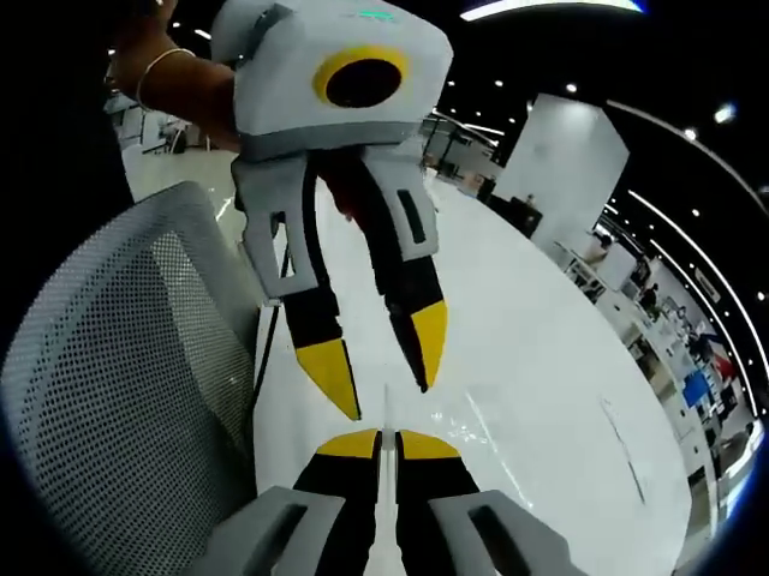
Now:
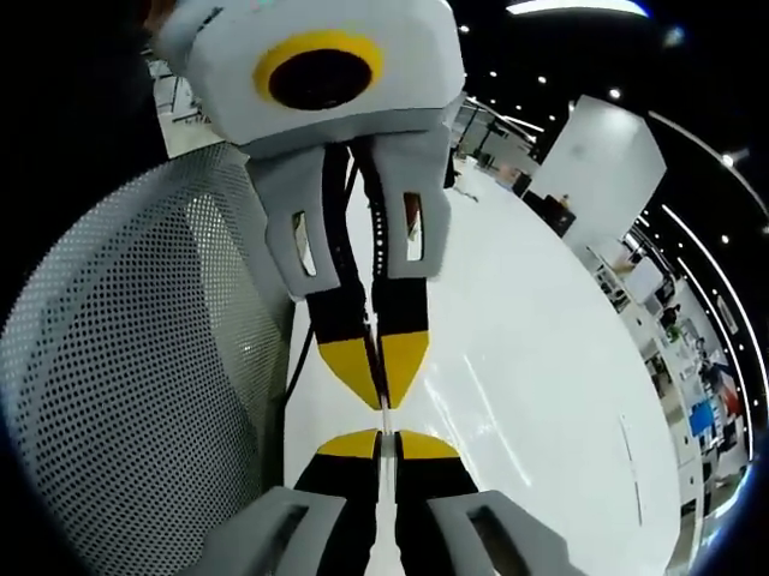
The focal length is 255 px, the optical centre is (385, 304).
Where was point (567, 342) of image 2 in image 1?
[536, 336]
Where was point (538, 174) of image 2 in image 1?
[502, 177]
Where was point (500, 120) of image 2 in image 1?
[462, 128]
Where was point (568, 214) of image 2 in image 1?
[535, 213]
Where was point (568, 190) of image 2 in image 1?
[533, 189]
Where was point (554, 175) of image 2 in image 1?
[518, 177]
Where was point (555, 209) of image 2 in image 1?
[521, 210]
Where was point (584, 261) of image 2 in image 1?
[555, 257]
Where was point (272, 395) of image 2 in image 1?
[240, 405]
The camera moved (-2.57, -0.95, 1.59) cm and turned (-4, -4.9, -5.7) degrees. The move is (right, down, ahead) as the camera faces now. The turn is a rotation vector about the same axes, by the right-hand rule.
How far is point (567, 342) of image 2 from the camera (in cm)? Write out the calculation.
Match in image 1: (536, 336)
Lens distortion: too large to triangulate
Estimated depth: about 40.2 cm
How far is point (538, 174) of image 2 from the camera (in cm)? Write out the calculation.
Match in image 1: (502, 177)
Lens distortion: too large to triangulate
Estimated depth: about 224.1 cm
